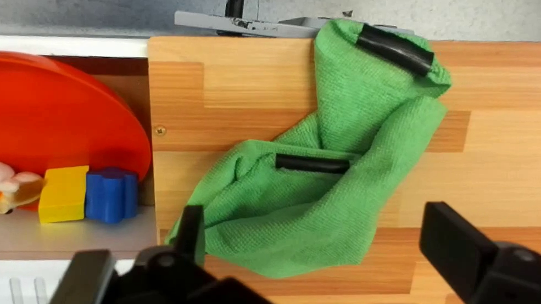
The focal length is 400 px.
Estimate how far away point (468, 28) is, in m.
0.876
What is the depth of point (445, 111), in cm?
26.3
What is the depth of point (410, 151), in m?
0.256
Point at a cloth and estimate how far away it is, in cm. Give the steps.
Pixel: (362, 119)
Opposite edges: (252, 270), (388, 31)
Apparent span = sqrt((388 - 252)**2 + (270 - 31)**2) = 275 px
True span ~ 18.2 cm
Distance from the camera = focal length * true span / apparent span = 400 * 18.2 / 275 = 26.5 cm
